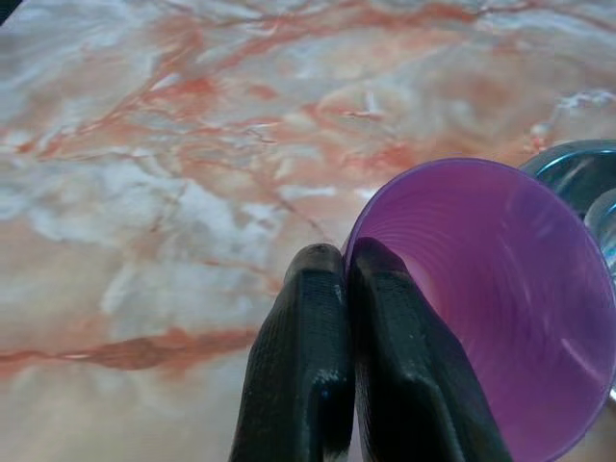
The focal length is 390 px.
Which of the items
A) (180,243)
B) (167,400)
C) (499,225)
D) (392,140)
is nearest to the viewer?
(499,225)

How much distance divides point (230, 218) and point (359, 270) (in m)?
0.164

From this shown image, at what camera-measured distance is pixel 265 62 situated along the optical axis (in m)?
0.340

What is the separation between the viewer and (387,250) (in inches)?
3.45

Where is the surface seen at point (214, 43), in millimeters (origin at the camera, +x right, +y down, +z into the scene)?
(-89, -169, 356)

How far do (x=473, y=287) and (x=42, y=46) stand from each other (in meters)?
0.399

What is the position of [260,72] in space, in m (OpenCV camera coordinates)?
(-0.043, -0.132, 0.329)

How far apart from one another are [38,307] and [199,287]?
80 mm

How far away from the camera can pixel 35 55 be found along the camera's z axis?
332 mm

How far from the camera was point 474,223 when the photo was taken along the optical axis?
13.2cm

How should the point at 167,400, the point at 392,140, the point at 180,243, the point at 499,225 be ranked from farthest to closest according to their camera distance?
the point at 392,140
the point at 180,243
the point at 167,400
the point at 499,225

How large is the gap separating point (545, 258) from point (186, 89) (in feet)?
0.936

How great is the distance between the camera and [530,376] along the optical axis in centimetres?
11.4

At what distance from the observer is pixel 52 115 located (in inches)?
11.21

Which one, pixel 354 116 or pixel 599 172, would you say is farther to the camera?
pixel 354 116

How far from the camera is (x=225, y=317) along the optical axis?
0.194 meters

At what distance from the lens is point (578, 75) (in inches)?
13.80

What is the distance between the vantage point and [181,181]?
0.249m

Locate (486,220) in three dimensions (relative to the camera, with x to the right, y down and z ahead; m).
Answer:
(0.058, -0.002, 0.129)

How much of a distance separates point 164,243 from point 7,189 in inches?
4.43

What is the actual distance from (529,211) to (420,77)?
0.825 ft

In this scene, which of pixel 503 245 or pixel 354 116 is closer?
pixel 503 245

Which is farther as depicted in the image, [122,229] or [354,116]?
[354,116]
